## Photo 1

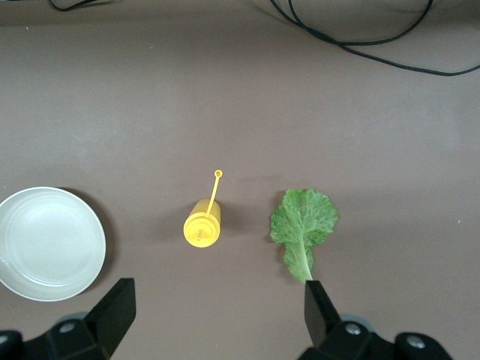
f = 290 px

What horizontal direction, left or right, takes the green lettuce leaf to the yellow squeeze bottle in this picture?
left
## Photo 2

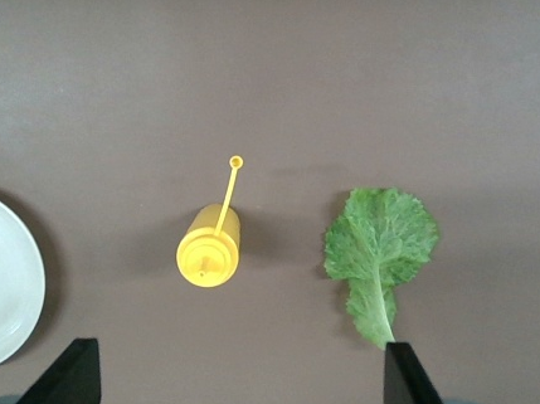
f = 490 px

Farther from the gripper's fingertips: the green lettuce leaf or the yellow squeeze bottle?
the green lettuce leaf
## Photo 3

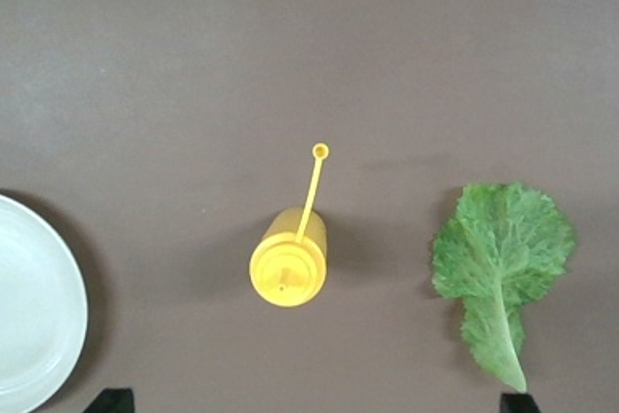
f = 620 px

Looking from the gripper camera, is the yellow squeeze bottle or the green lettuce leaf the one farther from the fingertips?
the green lettuce leaf
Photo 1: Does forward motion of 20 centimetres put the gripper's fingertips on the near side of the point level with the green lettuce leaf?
yes
